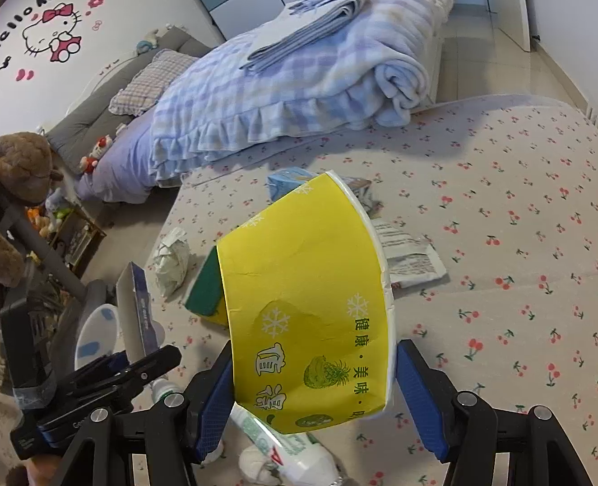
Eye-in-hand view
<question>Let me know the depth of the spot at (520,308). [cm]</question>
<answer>The spot at (520,308) is at a depth of 17.4 cm.</answer>
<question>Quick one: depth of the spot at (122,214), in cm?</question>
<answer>In camera coordinates, the spot at (122,214) has a depth of 161.1 cm.</answer>
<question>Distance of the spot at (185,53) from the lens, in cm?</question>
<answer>The spot at (185,53) is at a depth of 172.4 cm.</answer>
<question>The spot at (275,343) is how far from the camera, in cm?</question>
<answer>The camera is separated from the spot at (275,343) by 9.4 cm.</answer>
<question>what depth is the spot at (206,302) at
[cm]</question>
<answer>Measured from the camera, the spot at (206,302) is 28.5 cm away.</answer>
